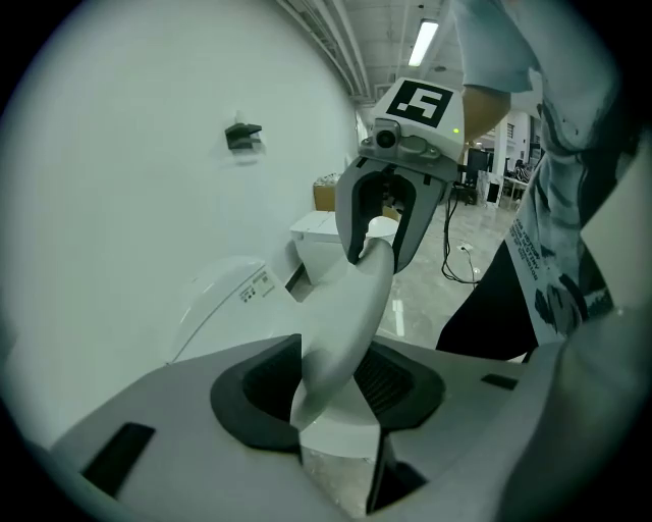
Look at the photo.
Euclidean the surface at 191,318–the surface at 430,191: 45 cm
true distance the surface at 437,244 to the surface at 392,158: 177 cm
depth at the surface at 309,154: 125 cm
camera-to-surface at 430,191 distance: 11 cm
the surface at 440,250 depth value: 138 cm
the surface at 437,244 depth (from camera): 148 cm
